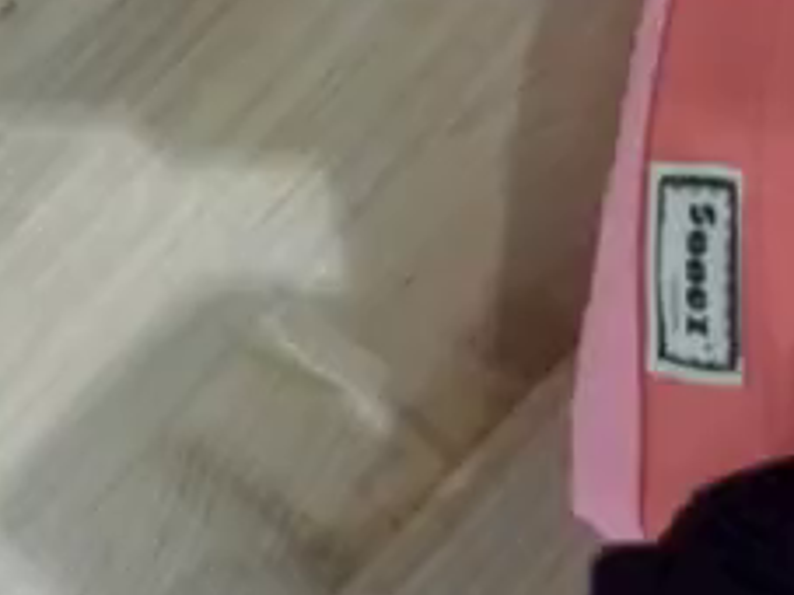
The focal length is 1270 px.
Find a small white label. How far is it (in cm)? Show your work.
Location: (694, 190)
Edges: (696, 166), (696, 379)
Apparent size = 379 - 166 = 213 px
Actual size ≈ 3.3 cm
Distance from the camera = focal length × actual size / apparent size = 1270 × 3.3 / 213 = 19.7 cm
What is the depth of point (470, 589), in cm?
26.0
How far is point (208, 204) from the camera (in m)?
0.237
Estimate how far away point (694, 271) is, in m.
0.196
